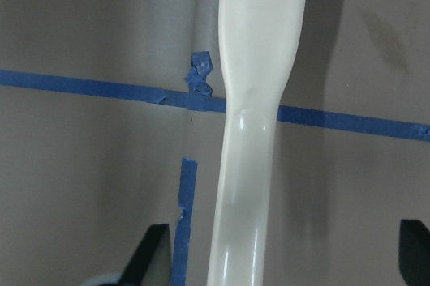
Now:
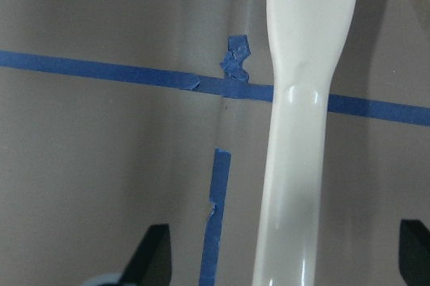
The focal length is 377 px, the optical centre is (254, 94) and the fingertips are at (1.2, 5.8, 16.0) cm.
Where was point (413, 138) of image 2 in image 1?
[366, 147]
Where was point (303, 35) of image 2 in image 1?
[250, 63]
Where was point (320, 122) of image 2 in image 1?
[268, 143]
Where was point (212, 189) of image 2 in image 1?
[180, 195]
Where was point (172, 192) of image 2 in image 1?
[143, 198]
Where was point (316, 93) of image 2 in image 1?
[263, 117]
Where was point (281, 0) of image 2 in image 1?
[230, 30]
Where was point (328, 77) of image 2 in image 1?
[276, 102]
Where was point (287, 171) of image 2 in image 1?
[237, 187]
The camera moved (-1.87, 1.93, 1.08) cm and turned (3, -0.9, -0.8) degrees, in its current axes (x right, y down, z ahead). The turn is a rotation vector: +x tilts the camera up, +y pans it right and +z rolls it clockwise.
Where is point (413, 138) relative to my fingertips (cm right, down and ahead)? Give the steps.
Match in image 1: (366, 147)
Lens distortion: small
With the camera's turn undone = (366, 147) rotated by (-3, 0.9, 0.8) degrees = (373, 169)
Shift in x = 373 - 413 = -40 px
Pixels from centre = 373 - 254 = 119 px
Depth = (focal length × move right - pixels from centre × move ahead) / shift = (377 × (-1.87) - 119 × 1.08) / (-40) = (-704.99 - 128.52) / (-40) = -833.51 / (-40) = 20.8 cm
Right of the camera = (x - centre x) × depth / focal length = (413 - 254) × 20.8 / 377 = 8.8 cm
Down from the camera = (y - centre y) × depth / focal length = (138 - 94) × 20.8 / 377 = 2.4 cm
From the fingertips = (right, down, depth) - fingertips = (8.8, 2.4, 20.8) - (1.2, 5.8, 16.0) = (7.6, -3.4, 4.8) cm
Between the fingers? no
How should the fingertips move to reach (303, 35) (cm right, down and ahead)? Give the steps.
Match in image 1: (250, 63)
Lens distortion: small
With the camera's turn undone = (250, 63) rotated by (-3, 0.9, 0.8) degrees = (256, 83)
Shift in y = 83 - 35 = 48 px
Pixels from centre = 83 - 94 = -11 px
Depth = (focal length × move down - pixels from centre × move ahead) / shift = (377 × 1.93 - (-11) × 1.08) / 48 = (727.61 - (-11.88)) / 48 = 739.49 / 48 = 15.4 cm
Right of the camera = (x - centre x) × depth / focal length = (303 - 254) × 15.4 / 377 = 2.0 cm
Down from the camera = (y - centre y) × depth / focal length = (35 - 94) × 15.4 / 377 = -2.4 cm
From the fingertips = (right, down, depth) - fingertips = (2.0, -2.4, 15.4) - (1.2, 5.8, 16.0) = (0.8, -8.2, -0.6) cm
Between the fingers? no
